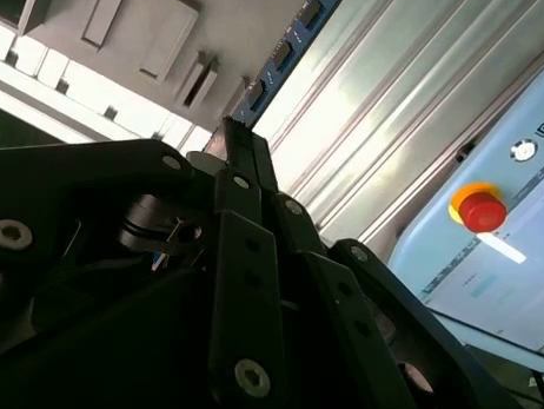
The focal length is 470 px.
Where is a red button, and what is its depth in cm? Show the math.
Pixel: (483, 212)
Edges: (466, 197), (497, 228)
Span in pixels = √((497 - 466)² + (228 - 197)²) = 44 px
True span ≈ 3.0 cm
Depth = focal length · true span / span in pixels = 470 · 3.0 / 44 = 32.0 cm
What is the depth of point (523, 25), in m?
0.311
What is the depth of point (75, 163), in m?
0.095
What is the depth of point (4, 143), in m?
1.235
